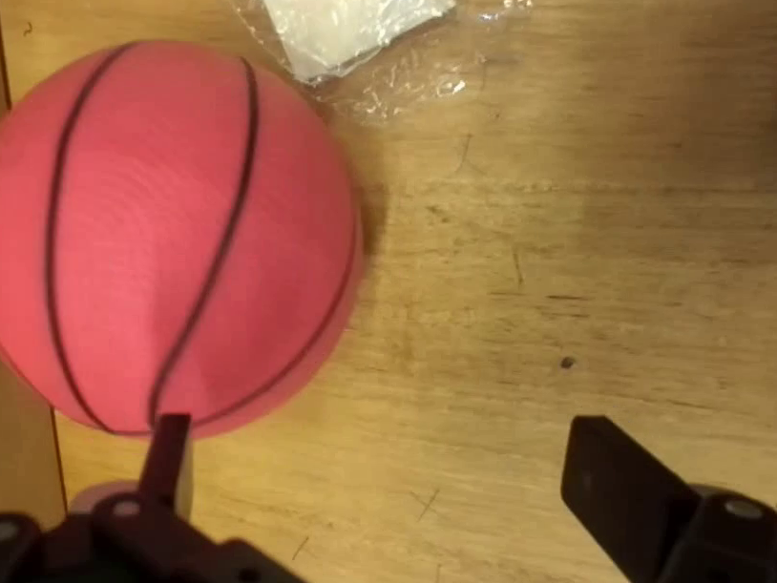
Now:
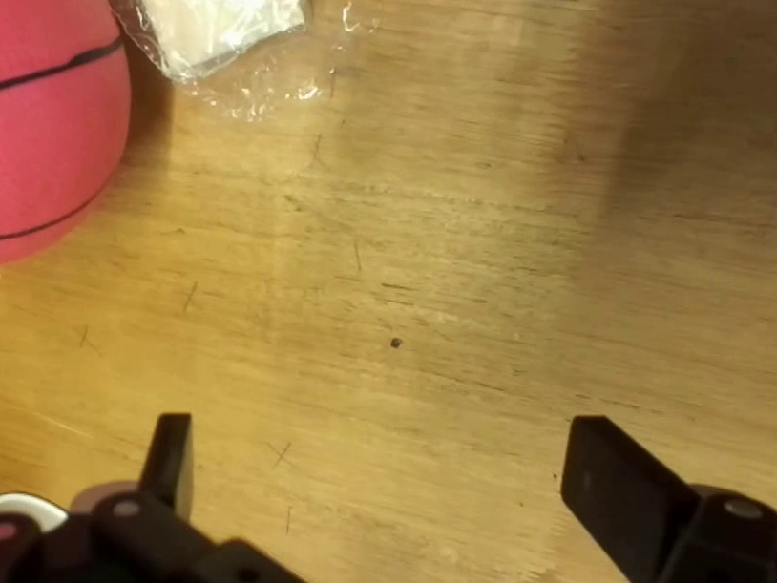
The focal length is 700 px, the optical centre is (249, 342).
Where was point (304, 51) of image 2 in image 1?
[449, 41]
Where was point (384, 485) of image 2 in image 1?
[555, 532]
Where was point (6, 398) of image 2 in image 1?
[104, 464]
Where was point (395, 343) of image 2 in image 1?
[567, 362]
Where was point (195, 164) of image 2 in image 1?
hidden
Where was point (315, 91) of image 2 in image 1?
[462, 84]
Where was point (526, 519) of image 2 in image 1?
hidden
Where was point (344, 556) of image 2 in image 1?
out of view
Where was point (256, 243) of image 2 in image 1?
[394, 264]
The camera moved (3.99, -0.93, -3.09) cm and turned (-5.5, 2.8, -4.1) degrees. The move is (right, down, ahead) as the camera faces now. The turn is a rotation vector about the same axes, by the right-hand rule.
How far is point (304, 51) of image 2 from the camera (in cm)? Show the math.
Match in image 1: (449, 41)
Lens distortion: small
Corrected for the turn = (449, 41) rotated by (5.5, -2.8, 4.1) degrees = (445, -23)
Shift in x = 445 - 304 = 141 px
Pixels from centre = 445 - 249 = 196 px
Depth = (focal length * move right - pixels from centre * move ahead) / shift = (700 * 3.99 - 196 * (-3.09)) / 141 = (2793 - (-605.64)) / 141 = 3398.64 / 141 = 24.1 cm
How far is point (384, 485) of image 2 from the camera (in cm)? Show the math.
Match in image 1: (555, 532)
Lens distortion: small
Corrected for the turn = (555, 532) rotated by (5.5, -2.8, 4.1) degrees = (498, 478)
Shift in x = 498 - 384 = 114 px
Pixels from centre = 498 - 249 = 249 px
Depth = (focal length * move right - pixels from centre * move ahead) / shift = (700 * 3.99 - 249 * (-3.09)) / 114 = (2793 - (-769.41)) / 114 = 3562.41 / 114 = 31.2 cm
